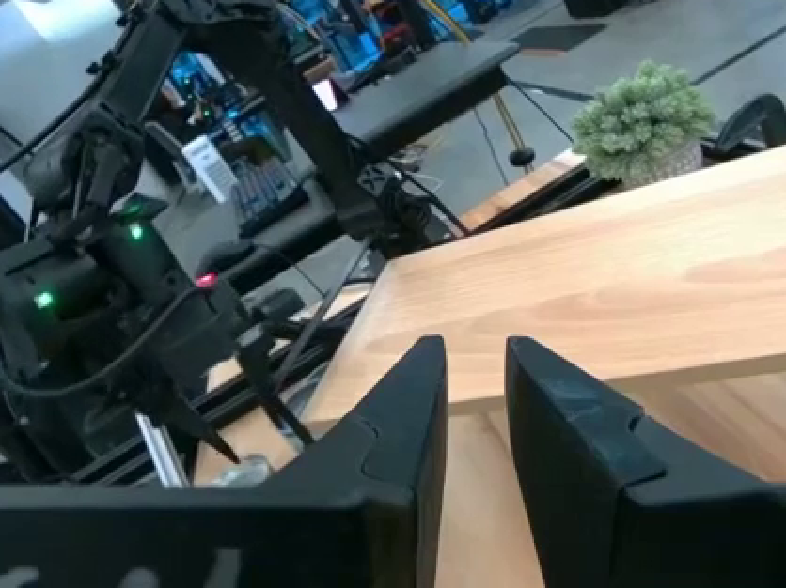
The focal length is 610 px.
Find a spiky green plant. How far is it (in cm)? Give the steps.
Location: (647, 115)
Edge pixels: (586, 160), (693, 86)
Size in the image = √((693 - 586)² + (160 - 86)²) = 130 px
Actual size ≈ 13.6 cm
Distance = focal length × actual size / size in the image = 610 × 13.6 / 130 = 63.8 cm
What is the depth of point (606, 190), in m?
0.76
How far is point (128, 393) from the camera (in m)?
0.43
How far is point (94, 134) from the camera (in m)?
0.43
